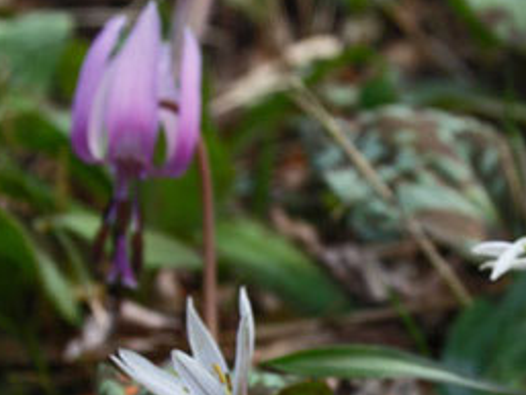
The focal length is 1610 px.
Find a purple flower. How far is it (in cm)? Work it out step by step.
Pixel: (136, 121)
Edges: (117, 287), (150, 3)
Size in the image = √((150 - 117)² + (287 - 3)²) = 286 px
Actual size ≈ 5.9 cm
Depth = focal length · actual size / size in the image = 1610 · 5.9 / 286 = 33.2 cm
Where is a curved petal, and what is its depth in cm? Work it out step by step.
Pixel: (134, 97)
Edges: (123, 164), (148, 3)
Size in the image = √((148 - 123)² + (164 - 3)²) = 163 px
Actual size ≈ 3.3 cm
Depth = focal length · actual size / size in the image = 1610 · 3.3 / 163 = 32.6 cm
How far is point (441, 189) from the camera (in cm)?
42.5
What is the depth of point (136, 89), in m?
0.33
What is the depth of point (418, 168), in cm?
43.0
